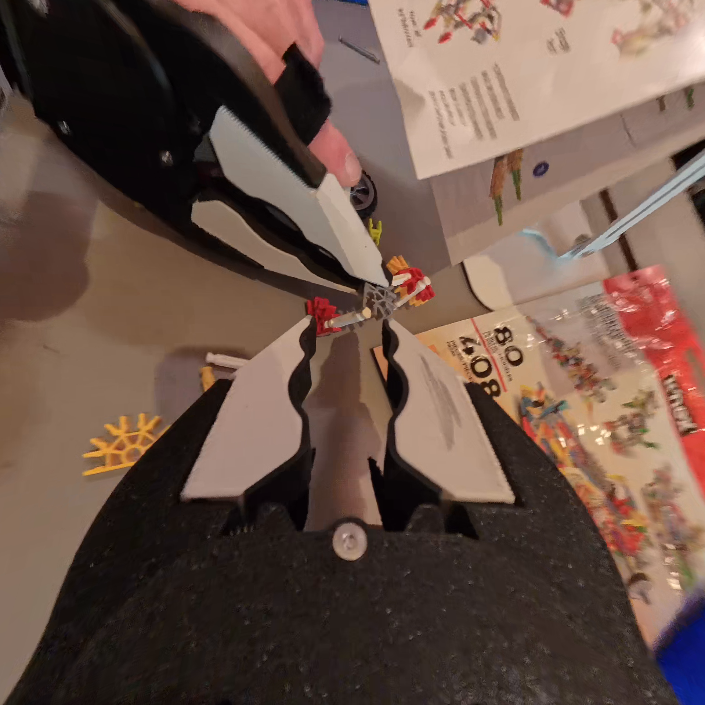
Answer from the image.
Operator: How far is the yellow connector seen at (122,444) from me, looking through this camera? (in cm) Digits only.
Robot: 14.3
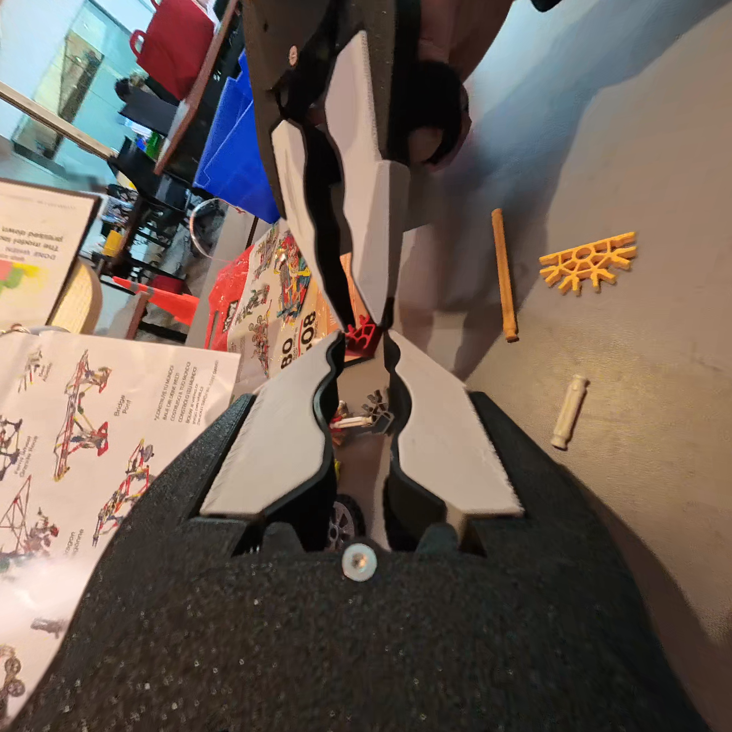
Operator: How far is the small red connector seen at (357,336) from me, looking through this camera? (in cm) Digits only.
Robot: 15.3
